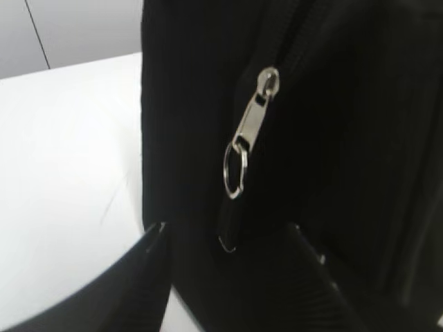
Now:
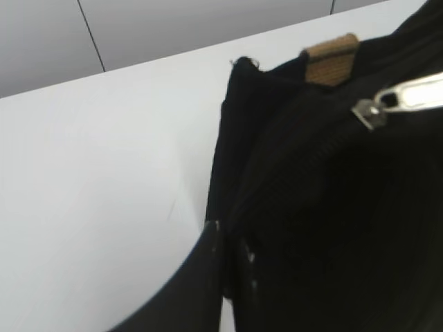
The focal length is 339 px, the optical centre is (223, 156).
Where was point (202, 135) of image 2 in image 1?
[128, 121]
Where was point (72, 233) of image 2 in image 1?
out of view
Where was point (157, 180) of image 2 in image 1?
[68, 167]
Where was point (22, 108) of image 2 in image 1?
out of view
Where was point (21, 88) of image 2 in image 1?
out of view
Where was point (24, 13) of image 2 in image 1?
out of view
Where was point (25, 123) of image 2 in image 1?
out of view
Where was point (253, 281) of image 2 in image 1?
on the gripper
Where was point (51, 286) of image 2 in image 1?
out of view
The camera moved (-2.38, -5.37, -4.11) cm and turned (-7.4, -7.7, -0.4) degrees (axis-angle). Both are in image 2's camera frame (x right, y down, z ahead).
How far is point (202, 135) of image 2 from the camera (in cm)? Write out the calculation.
Match in image 1: (128, 121)
Lens distortion: small
Without the rotation = (128, 121) rotated by (7.4, 7.7, 0.4) degrees = (175, 77)
Parallax in y = 77 − 135 = -58 px
Pixels from centre = 77 − 156 = -79 px
Depth = (focal length × move down − pixels from centre × move ahead) ÷ parallax = (339 × (-5.37) − (-79) × (-4.11)) ÷ (-58) = (-1820.43 − 324.69) ÷ (-58) = -2145.12 ÷ (-58) = 37.0 cm
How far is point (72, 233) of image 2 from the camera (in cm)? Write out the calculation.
Match in image 1: out of view, so can't triangulate
Depth ≈ 29.8 cm
